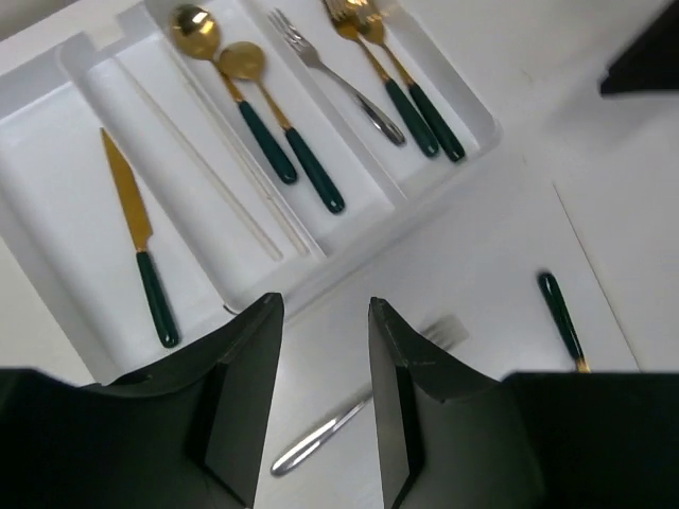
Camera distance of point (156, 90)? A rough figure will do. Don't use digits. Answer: Fourteen inches
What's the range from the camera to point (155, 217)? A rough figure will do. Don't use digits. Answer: Fourteen inches
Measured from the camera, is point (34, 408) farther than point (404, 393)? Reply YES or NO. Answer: NO
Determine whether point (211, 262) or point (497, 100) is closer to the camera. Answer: Point (211, 262)
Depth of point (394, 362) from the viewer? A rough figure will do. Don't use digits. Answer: Three inches
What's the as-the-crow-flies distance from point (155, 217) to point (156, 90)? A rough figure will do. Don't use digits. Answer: Four inches
